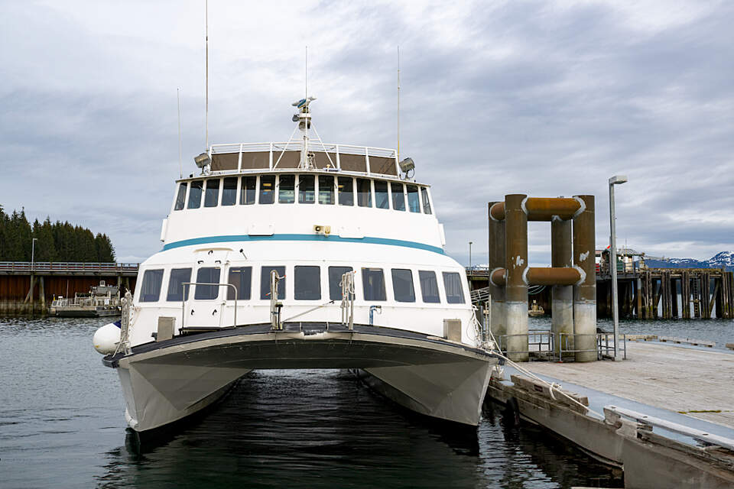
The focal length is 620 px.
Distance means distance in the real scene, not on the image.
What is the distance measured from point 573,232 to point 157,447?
1411 centimetres

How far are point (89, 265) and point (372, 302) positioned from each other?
70807mm

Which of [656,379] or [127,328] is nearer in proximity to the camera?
[127,328]

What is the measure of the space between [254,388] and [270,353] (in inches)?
337

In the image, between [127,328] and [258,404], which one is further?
[258,404]

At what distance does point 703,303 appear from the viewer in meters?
65.6

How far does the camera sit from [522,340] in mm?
19109

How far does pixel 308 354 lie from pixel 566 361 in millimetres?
11154

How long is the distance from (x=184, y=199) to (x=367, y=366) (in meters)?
5.50

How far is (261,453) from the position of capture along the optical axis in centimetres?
1116

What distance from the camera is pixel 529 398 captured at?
13.1 metres

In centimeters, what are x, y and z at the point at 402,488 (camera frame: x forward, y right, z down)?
(933, 53, 367)

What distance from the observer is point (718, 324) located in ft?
191

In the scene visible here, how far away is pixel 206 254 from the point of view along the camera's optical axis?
38.9 feet

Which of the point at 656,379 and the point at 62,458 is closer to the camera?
the point at 62,458

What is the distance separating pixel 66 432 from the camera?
13258 mm

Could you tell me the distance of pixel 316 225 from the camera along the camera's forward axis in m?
12.4

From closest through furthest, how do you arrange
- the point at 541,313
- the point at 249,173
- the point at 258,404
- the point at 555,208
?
the point at 249,173 < the point at 258,404 < the point at 555,208 < the point at 541,313

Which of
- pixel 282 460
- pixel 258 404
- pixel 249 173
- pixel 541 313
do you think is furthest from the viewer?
pixel 541 313

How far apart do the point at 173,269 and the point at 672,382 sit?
447 inches

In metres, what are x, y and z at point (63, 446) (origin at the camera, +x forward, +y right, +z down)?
(11.97, -5.86, 3.90)

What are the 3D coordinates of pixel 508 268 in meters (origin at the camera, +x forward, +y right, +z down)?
(19.48, 4.45, 0.76)

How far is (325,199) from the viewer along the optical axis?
1310cm
